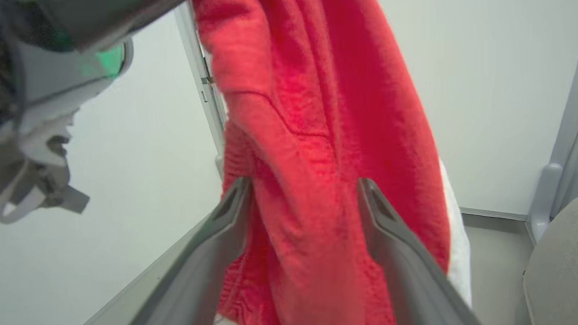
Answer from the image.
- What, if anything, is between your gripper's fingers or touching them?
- A piece of cloth appears to be between my gripper's fingers.
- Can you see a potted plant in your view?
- No, there is no potted plant in view.
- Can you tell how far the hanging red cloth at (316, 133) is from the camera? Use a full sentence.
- The estimated depth of the hanging red cloth at (316, 133) from the camera is 10.9 centimeters.
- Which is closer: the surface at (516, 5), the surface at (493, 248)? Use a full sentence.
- Comparing the surface at (516, 5) with the surface at (493, 248), the nearer to the camera is the surface at (516, 5).
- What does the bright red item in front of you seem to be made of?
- It seems to be made of soft fabric.
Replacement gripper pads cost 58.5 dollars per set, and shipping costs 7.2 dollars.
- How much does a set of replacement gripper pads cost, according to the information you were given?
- 58.5 dollars
